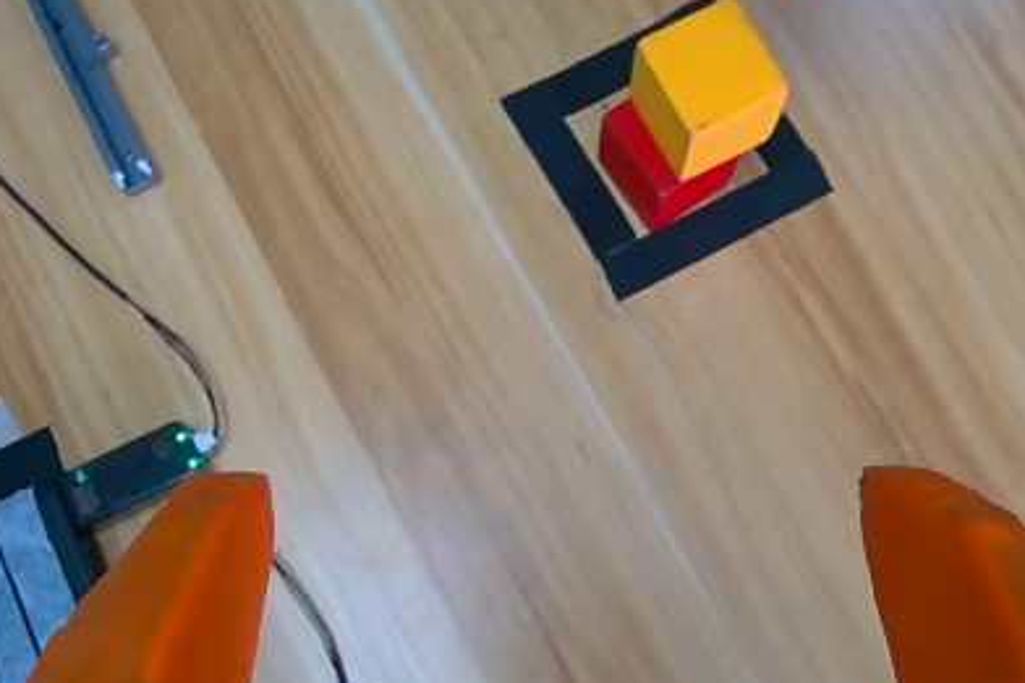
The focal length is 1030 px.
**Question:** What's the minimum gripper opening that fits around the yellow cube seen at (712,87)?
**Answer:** 4.9 centimetres.

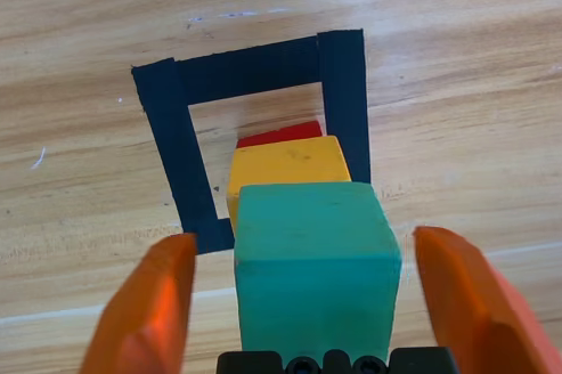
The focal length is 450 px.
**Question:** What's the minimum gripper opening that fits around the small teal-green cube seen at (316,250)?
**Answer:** 3.9 centimetres.

